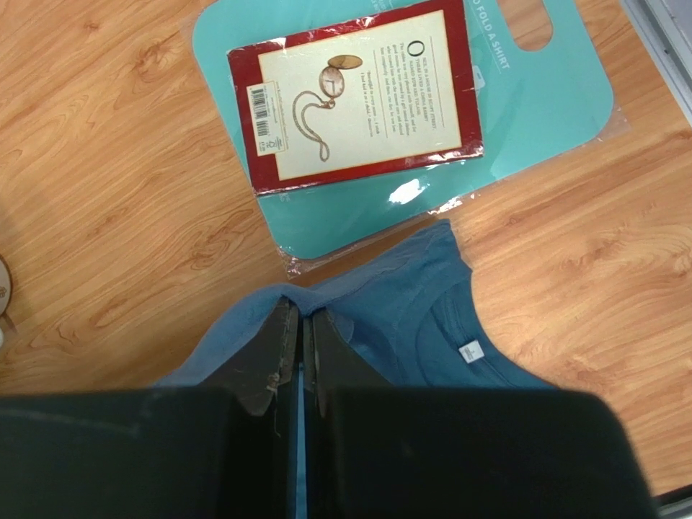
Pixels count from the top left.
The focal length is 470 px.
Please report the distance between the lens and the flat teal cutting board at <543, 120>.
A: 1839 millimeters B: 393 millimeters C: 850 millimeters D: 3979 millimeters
B
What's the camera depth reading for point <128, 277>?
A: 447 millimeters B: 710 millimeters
A
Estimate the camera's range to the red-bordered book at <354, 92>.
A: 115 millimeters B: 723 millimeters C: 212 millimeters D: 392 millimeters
D
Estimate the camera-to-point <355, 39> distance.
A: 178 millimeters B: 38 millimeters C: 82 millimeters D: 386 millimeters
D
